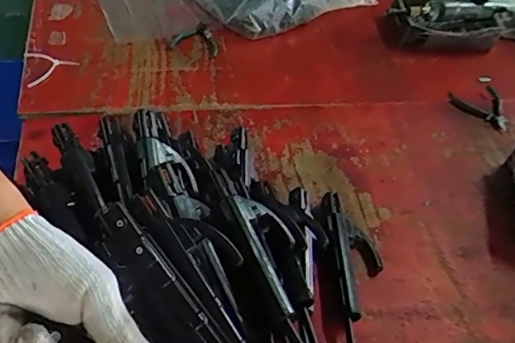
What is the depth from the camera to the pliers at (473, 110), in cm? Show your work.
Edge pixels: (448, 93), (508, 126)
Actual size parallel to the image plane ≈ 12.5 cm
Size in the image = √((508 - 448)² + (126 - 93)²) = 68 px
Focal length ≈ 480 px
Distance from the camera = focal length · actual size / size in the image = 480 · 12.5 / 68 = 88.2 cm
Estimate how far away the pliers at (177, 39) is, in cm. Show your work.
Edge pixels: (169, 41), (218, 51)
Actual size parallel to the image plane ≈ 10.4 cm
Size in the image = √((218 - 169)² + (51 - 41)²) = 50 px
Distance from the camera = focal length · actual size / size in the image = 480 · 10.4 / 50 = 99.8 cm
